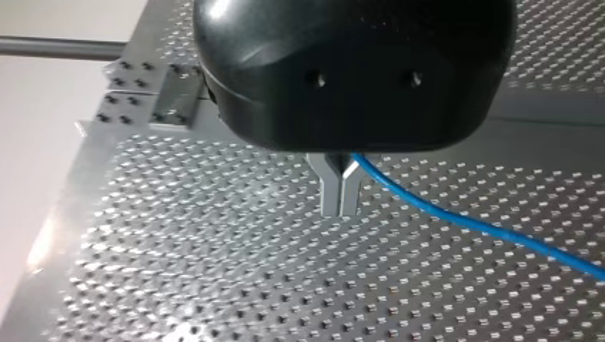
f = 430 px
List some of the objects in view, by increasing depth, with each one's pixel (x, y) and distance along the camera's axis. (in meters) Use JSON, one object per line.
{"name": "metal hinge", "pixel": [151, 94], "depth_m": 0.557}
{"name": "gray metal pole", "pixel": [9, 46], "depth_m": 0.666}

